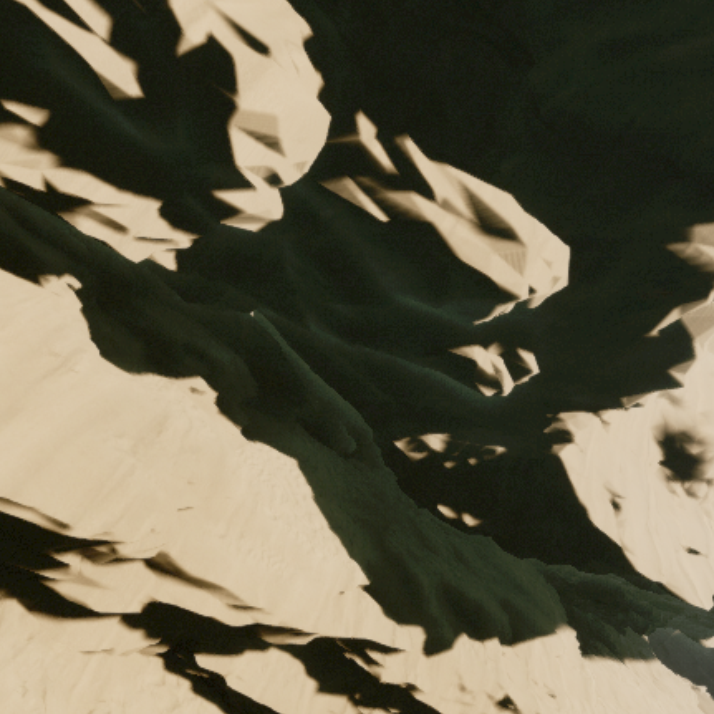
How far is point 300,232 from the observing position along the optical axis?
50.0 feet

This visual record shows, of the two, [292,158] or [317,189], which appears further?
[317,189]

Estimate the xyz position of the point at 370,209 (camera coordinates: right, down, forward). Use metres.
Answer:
(0.35, -3.63, 12.93)

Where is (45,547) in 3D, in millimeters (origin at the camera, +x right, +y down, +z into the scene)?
(-6097, 3735, 10772)

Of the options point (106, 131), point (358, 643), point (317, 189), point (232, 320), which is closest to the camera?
point (106, 131)

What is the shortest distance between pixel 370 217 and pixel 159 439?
296 inches

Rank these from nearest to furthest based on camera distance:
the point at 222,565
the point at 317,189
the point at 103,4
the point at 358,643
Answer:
1. the point at 103,4
2. the point at 222,565
3. the point at 317,189
4. the point at 358,643

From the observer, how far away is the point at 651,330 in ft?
55.9

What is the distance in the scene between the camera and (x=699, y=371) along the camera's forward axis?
23.4 meters

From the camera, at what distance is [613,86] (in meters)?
14.1

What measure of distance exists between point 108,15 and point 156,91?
131 centimetres

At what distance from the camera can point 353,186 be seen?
13.1 metres

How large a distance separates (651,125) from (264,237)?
447 inches

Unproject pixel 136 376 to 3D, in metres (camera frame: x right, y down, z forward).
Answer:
(-5.70, 0.50, 14.07)

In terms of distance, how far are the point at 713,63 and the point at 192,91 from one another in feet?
42.0

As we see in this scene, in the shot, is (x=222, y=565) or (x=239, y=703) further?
(x=239, y=703)

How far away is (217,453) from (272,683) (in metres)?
6.14

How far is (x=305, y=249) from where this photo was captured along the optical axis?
15.6 meters

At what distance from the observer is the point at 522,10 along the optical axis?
13.7m

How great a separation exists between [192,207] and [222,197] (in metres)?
1.32

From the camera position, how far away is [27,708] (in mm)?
9911

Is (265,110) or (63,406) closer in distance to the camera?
(265,110)

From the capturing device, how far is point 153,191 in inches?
460
